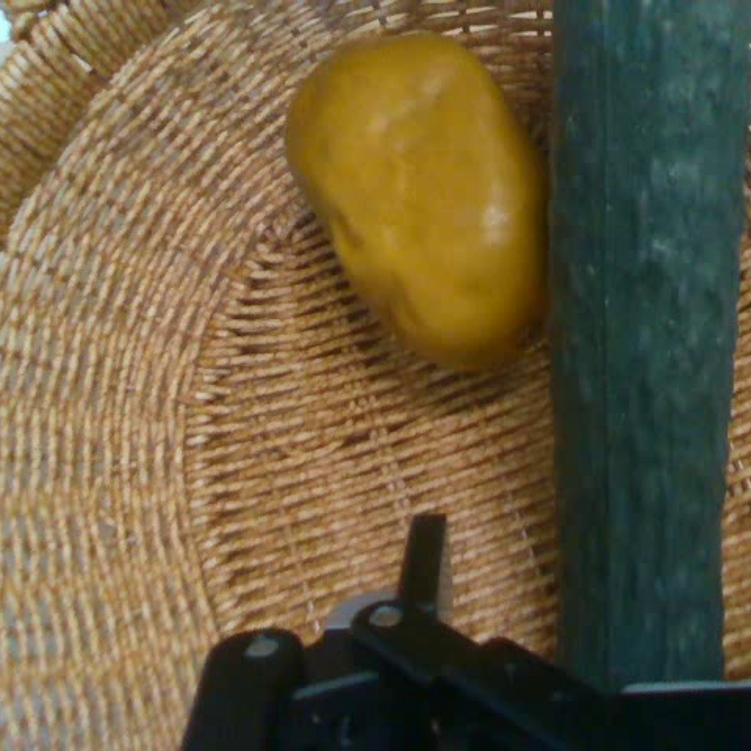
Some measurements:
- Of two statements, 'the cucumber is left of the centre' and 'the cucumber is right of the centre', which is true, the first or the second?
= the second
- Seen from the camera, does reaching the cucumber from its left put the hand between the yellow-orange fruit at pixel x=424, y=194 and the cucumber?
= yes
- Cutting away the image from the top down, is the yellow-orange fruit at pixel x=424, y=194 gone before the cucumber?
= yes
- If this photo were turned upside down, which would then appear lower in it: the yellow-orange fruit at pixel x=424, y=194 or the cucumber?
= the yellow-orange fruit
